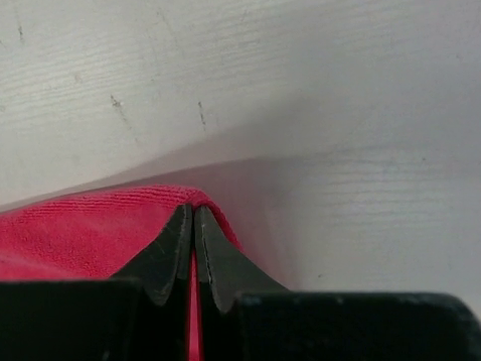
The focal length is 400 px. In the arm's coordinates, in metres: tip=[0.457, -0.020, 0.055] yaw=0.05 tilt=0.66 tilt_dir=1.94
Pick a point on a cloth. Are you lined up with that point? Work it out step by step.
Cloth: at (78, 236)
Spot straight below the gripper: (216, 181)
Offset right in the picture ≈ -0.074 m
Offset up in the picture ≈ -0.034 m
Picture right, in the arm's axes = (cos(yaw), sin(yaw)) = (cos(0.05), sin(0.05)) = (0.999, 0.050)
Picture up, in the arm's axes = (-sin(yaw), cos(yaw)) = (-0.050, 0.999)
Move = offset right · picture right + offset up · picture up = -0.074 · (0.999, 0.050) + (-0.034) · (-0.050, 0.999) = (-0.072, -0.038) m
Target = tip + move = (0.457, -0.020) + (-0.072, -0.038) = (0.385, -0.058) m
Length of the move = √((-0.072)² + (-0.038)²) = 0.081 m
Lined up (within 0.02 m)? 0.081 ≥ 0.02, so no
